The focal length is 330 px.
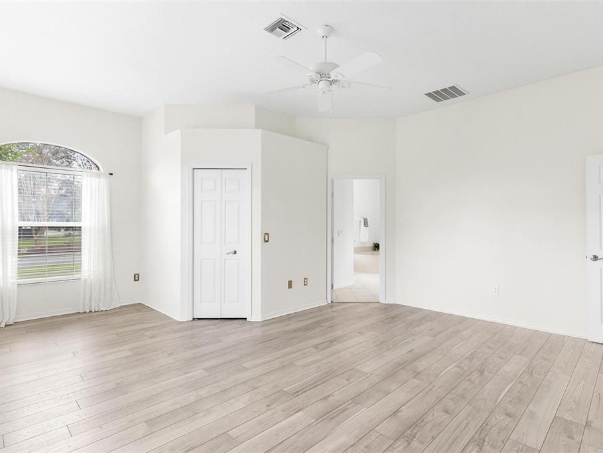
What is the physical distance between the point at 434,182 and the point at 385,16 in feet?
9.40

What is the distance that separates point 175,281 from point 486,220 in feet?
14.8

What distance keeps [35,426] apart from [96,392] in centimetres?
46

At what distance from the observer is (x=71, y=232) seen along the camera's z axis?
5.17 metres

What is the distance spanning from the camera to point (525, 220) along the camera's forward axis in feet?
13.8

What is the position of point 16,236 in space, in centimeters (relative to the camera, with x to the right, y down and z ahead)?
(-384, 14, 461)

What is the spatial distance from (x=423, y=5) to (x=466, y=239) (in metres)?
3.21

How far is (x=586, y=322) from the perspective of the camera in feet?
12.2

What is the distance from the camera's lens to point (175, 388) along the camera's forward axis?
2739 millimetres

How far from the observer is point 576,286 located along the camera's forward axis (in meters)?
3.81

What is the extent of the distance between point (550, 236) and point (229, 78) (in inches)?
175

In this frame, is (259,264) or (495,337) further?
(259,264)

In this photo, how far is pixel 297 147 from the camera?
5103 mm

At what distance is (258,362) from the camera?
10.6ft

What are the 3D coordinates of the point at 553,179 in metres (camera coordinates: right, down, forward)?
(3.13, -0.58, 3.96)

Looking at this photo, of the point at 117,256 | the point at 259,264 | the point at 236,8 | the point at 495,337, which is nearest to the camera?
the point at 236,8

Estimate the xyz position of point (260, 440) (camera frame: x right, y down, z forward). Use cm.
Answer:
(-26, 134, 208)

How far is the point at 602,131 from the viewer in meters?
3.62

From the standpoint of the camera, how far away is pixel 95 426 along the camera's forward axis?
2258 mm

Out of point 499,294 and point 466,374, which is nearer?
point 466,374

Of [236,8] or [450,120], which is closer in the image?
[236,8]

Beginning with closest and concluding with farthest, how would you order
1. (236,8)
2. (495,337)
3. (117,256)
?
(236,8) → (495,337) → (117,256)

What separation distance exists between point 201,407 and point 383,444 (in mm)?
1322
